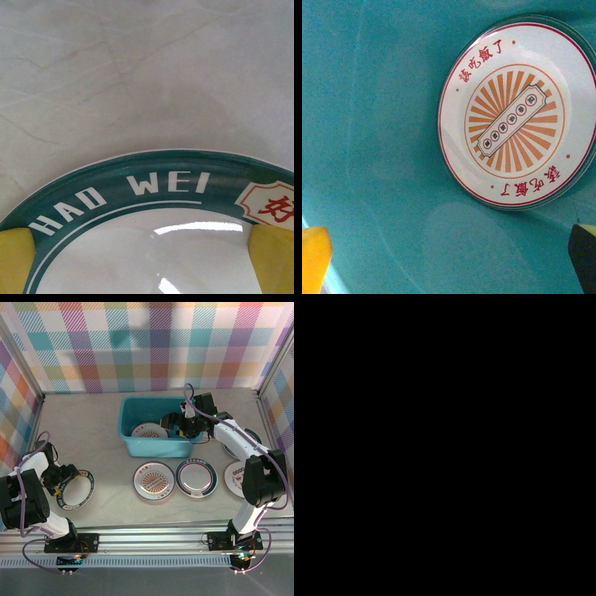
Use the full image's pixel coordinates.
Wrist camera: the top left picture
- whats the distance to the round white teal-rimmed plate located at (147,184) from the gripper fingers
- 24 millimeters
